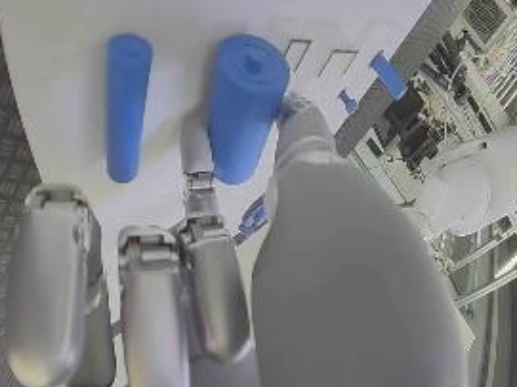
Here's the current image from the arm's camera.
- Along its longest axis, how long is the thinner blue peg?
1: 3 centimetres
2: 5 centimetres
- 2: 5 centimetres
- what depth is the thick blue cylinder at
1: 10 centimetres
2: 7 centimetres
- 1: 10 centimetres
- Could you work out the distance between the thinner blue peg and the thick blue cylinder?
1: 5 centimetres
2: 9 centimetres
- 1: 5 centimetres
